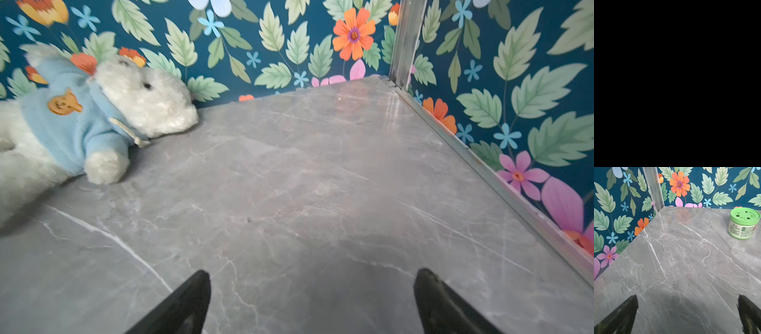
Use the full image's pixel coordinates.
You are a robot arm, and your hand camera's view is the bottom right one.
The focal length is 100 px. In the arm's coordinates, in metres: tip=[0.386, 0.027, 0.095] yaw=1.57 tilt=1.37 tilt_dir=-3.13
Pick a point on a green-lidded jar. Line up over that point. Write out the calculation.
Green-lidded jar: pixel (743, 222)
Where the gripper would land: (694, 328)
Gap right in the picture ≈ 0.125 m
Gap up in the picture ≈ 0.175 m
Picture right, in the arm's axes = (cos(yaw), sin(yaw)) = (cos(1.57), sin(1.57)) = (0.001, 1.000)
Picture up, in the arm's axes = (-sin(yaw), cos(yaw)) = (-1.000, 0.001)
Move = gap right × picture right + gap up × picture up = 0.125 × (0.001, 1.000) + 0.175 × (-1.000, 0.001) = (-0.175, 0.125) m
Target = tip + move = (0.386, 0.027) + (-0.175, 0.125) = (0.211, 0.152) m
Distance to move = √((-0.175)² + 0.125²) = 0.215 m
Lined up before moving (within 0.02 m)? 0.215 ≥ 0.02, so no
